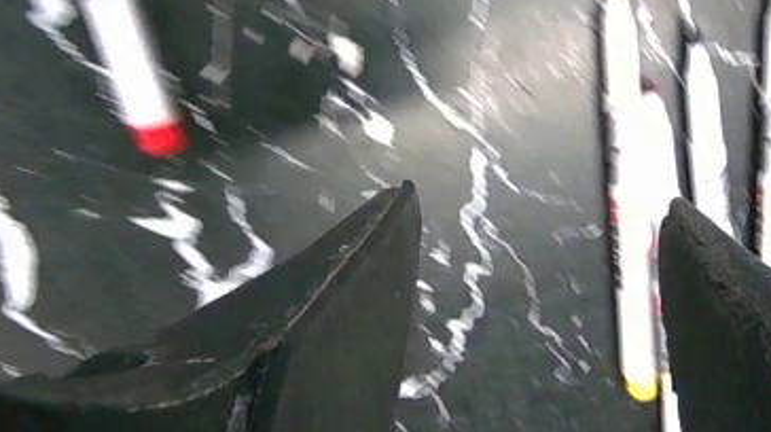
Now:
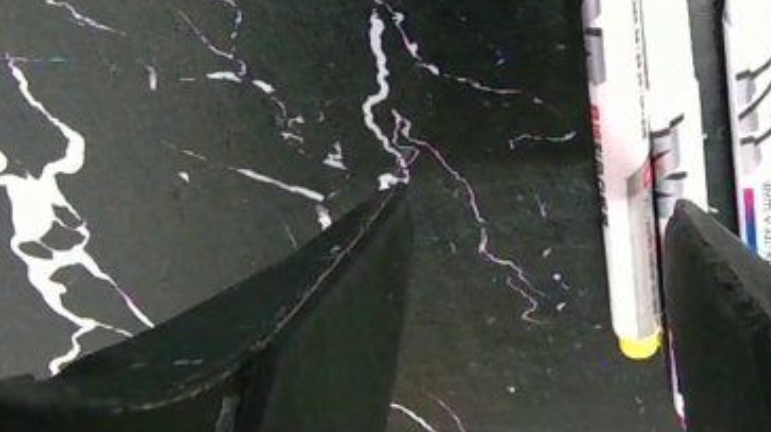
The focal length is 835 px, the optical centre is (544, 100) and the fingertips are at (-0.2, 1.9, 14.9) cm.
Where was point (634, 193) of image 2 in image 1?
[643, 266]
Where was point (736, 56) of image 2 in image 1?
[699, 170]
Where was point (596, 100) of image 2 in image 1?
[614, 197]
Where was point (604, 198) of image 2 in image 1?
[621, 270]
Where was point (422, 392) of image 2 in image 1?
out of view
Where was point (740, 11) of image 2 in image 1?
[699, 138]
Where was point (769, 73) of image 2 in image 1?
[722, 180]
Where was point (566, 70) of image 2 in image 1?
[593, 183]
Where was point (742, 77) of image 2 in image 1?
[707, 183]
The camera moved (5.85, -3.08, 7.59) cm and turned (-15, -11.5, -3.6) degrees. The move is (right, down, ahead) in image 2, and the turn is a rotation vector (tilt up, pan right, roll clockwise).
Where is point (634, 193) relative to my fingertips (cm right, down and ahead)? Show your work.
Match in image 1: (643, 266)
Lens distortion: small
Without the rotation = (643, 266) rotated by (15, 11.5, 3.6) degrees = (813, 58)
Disparity in x = 813 - 634 = 179 px
Pixels from centre = 813 - 544 = 269 px
Depth = (focal length × move right - pixels from centre × move ahead) / disparity = (835 × 5.85 - 269 × 7.59) / 179 = (4884.75 - 2041.71) / 179 = 2843.04 / 179 = 15.9 cm
Right of the camera = (x - centre x) × depth / focal length = (634 - 544) × 15.9 / 835 = 1.7 cm
Down from the camera = (y - centre y) × depth / focal length = (193 - 100) × 15.9 / 835 = 1.8 cm
From the fingertips = (right, down, depth) - fingertips = (1.7, 1.8, 15.9) - (-0.2, 1.9, 14.9) = (1.9, -0.1, 1.0) cm
Is that point where the fingertips would close? maybe
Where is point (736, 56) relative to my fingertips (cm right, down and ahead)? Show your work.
Match in image 1: (699, 170)
Lens distortion: small
Without the rotation = (699, 170) rotated by (15, 11.5, 3.6) degrees = (887, -37)
Disparity in x = 887 - 736 = 151 px
Pixels from centre = 887 - 544 = 343 px
Depth = (focal length × move right - pixels from centre × move ahead) / disparity = (835 × 5.85 - 343 × 7.59) / 151 = (4884.75 - 2603.37) / 151 = 2281.38 / 151 = 15.1 cm
Right of the camera = (x - centre x) × depth / focal length = (736 - 544) × 15.1 / 835 = 3.5 cm
Down from the camera = (y - centre y) × depth / focal length = (56 - 100) × 15.1 / 835 = -0.8 cm
From the fingertips = (right, down, depth) - fingertips = (3.5, -0.8, 15.1) - (-0.2, 1.9, 14.9) = (3.7, -2.7, 0.2) cm
Is that point where the fingertips would close? no
